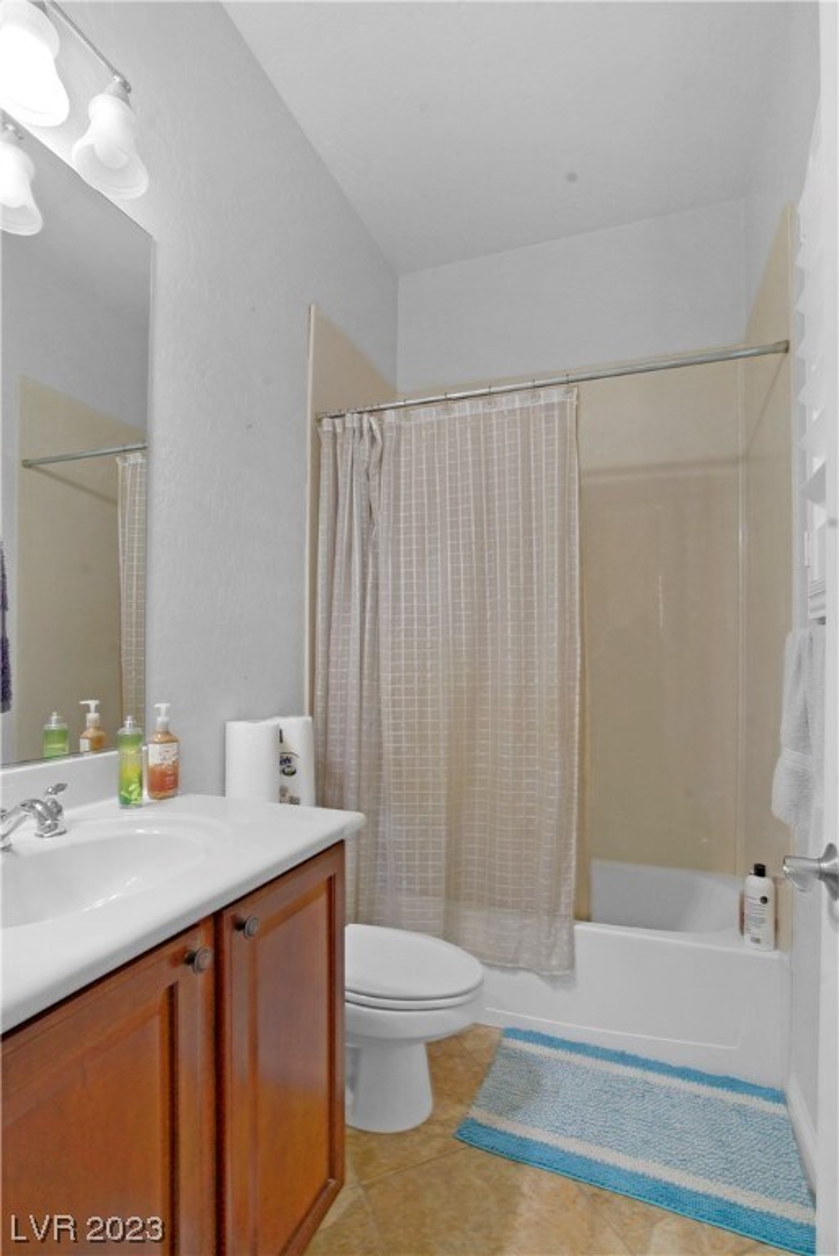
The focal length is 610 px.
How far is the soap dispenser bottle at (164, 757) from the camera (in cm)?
132.8
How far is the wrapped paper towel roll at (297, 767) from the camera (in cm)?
176.6
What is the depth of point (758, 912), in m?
1.769
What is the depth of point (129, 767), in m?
1.251
